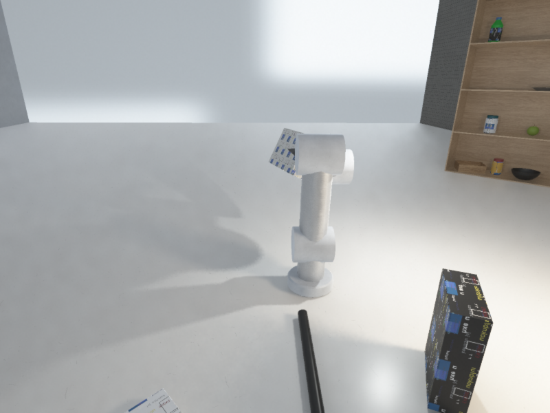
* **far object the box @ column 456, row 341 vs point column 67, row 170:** point column 67, row 170
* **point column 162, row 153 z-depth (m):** 2.8
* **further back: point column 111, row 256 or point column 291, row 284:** point column 111, row 256
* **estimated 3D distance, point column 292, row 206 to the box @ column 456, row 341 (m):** 1.1
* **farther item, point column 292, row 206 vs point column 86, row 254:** point column 292, row 206
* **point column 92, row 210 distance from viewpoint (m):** 1.5
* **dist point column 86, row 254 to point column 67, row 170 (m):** 1.3
